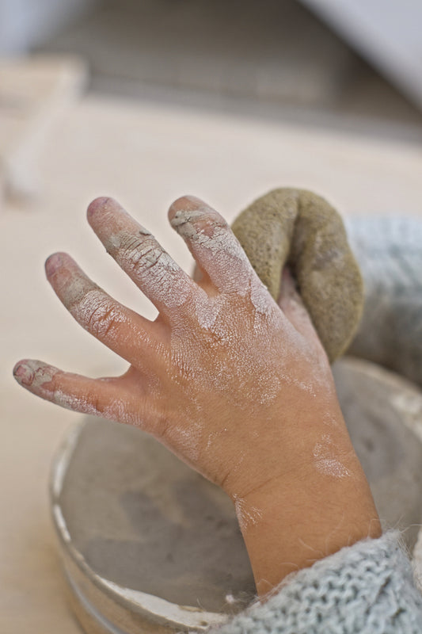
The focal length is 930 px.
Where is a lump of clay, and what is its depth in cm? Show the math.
Location: (306, 258)
Opposite edges: (265, 195), (354, 333)
Size in the image = √((354 − 265)² + (333 − 195)²) = 164 px
Real size ≈ 5.2 cm
Distance from the camera = focal length × real size / size in the image = 930 × 5.2 / 164 = 29.5 cm
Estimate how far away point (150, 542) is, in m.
0.292
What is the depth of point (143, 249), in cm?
26.1
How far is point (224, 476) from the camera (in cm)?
26.6
